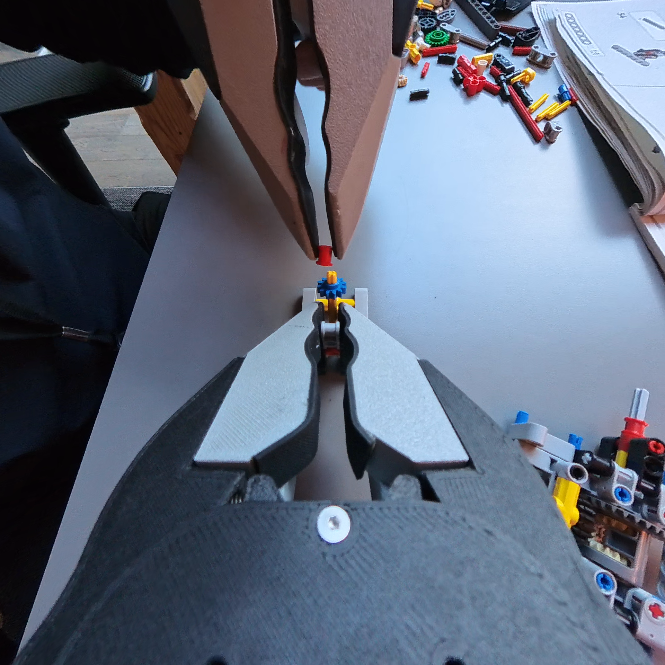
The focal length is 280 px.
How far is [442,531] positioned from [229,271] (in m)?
0.186

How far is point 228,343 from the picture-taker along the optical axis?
173 millimetres

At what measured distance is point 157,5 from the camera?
0.197 m

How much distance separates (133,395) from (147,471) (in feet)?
0.423

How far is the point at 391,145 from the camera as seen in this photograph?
0.740 feet

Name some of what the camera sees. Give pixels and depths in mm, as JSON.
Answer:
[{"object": "wood-plank floor", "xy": [108, 151], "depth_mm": 1316}, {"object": "wooden leg", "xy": [169, 118], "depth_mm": 862}, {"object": "pale grey table", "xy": [486, 223], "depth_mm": 193}]

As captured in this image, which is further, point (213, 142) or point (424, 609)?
point (213, 142)

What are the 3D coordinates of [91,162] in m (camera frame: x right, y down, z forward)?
(-1.117, -0.789, 1.296)

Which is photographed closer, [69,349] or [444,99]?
[69,349]

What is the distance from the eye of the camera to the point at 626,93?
20.4 centimetres

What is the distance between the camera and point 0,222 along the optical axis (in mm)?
180

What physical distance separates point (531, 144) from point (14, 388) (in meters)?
0.401

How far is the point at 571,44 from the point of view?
0.781 feet

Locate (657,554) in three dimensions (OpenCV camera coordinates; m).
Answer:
(0.144, 0.098, 0.123)

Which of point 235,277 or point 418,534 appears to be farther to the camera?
point 235,277

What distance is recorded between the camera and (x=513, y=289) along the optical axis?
17.4 centimetres

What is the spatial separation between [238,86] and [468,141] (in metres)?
0.200

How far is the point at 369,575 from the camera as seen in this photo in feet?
0.144
